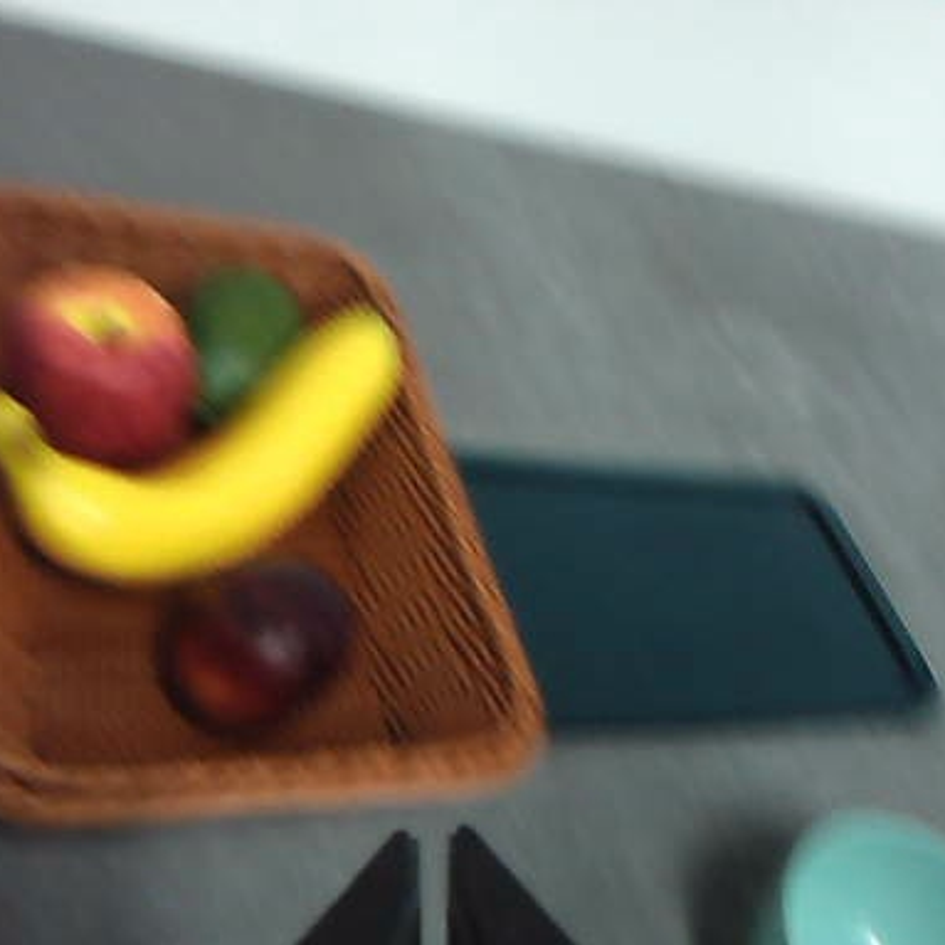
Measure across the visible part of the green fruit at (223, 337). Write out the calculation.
True span: about 4.0 cm
Edge pixels: (189, 308), (266, 373)
Span in the image = sqrt((266 - 189)^2 + (373 - 308)^2) = 101 px
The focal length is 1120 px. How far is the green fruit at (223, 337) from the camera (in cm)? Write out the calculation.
Depth = focal length * true span / span in the image = 1120 * 4.0 / 101 = 44.4 cm
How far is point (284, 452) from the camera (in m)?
0.430
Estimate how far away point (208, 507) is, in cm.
40.5
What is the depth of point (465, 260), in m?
0.674
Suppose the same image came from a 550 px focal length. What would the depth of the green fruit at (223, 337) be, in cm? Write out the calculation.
Depth = focal length * true span / span in the image = 550 * 4.0 / 101 = 21.8 cm
